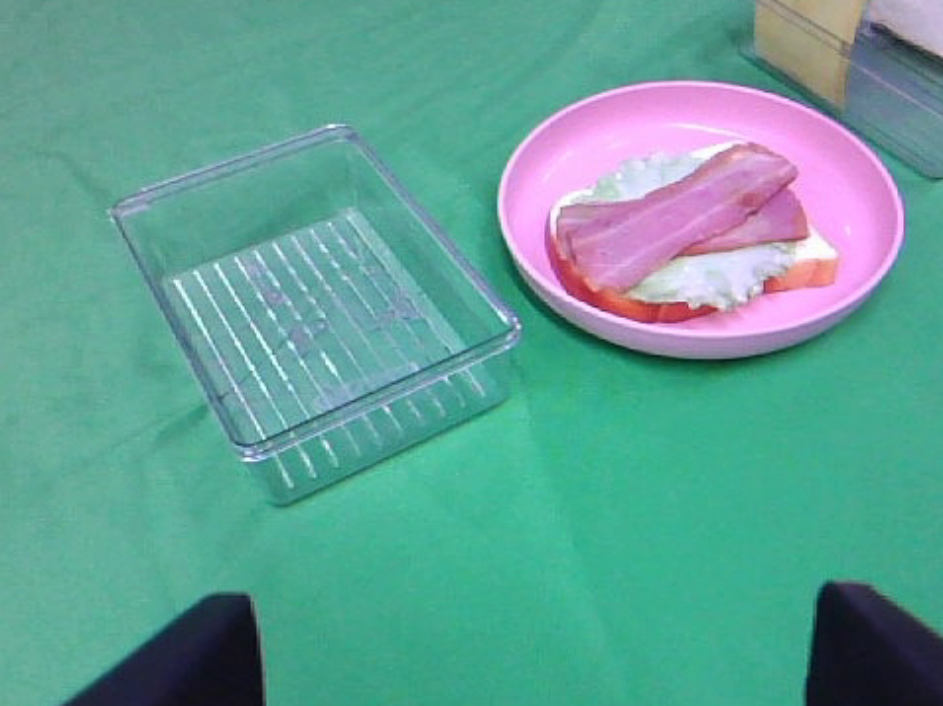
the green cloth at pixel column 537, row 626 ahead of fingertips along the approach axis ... 23.3cm
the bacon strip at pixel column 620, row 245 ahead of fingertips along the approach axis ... 38.8cm
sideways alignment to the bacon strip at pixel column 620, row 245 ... 5.1cm to the right
